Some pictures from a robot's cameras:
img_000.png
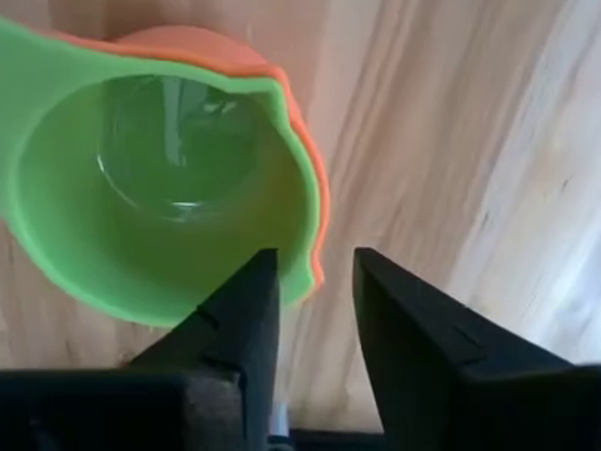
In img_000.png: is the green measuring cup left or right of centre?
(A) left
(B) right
(A) left

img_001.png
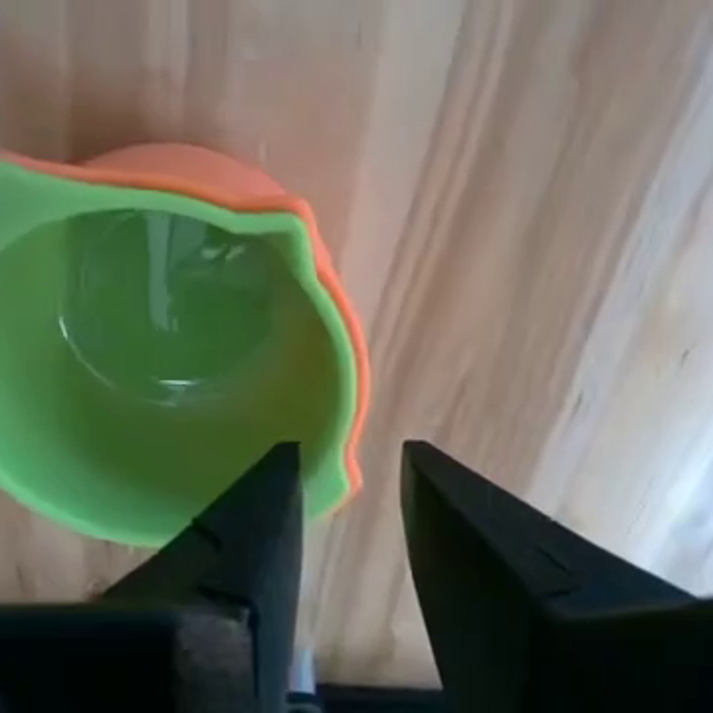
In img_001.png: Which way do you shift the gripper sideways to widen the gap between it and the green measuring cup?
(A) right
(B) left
(A) right

